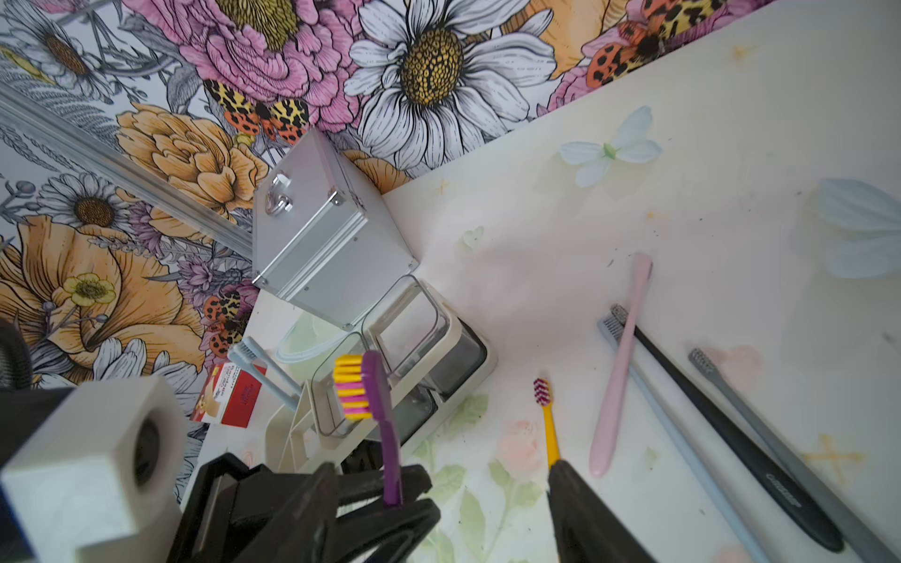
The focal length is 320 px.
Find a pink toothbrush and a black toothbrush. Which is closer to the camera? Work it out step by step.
Pink toothbrush: at (611, 407), depth ≈ 26.9 cm
Black toothbrush: at (774, 479), depth ≈ 20.0 cm
Compare the depths: 20.0 < 26.9
Closer to the camera: black toothbrush
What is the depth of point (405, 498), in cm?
13.6
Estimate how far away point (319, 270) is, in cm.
41.7
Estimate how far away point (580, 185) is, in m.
0.38
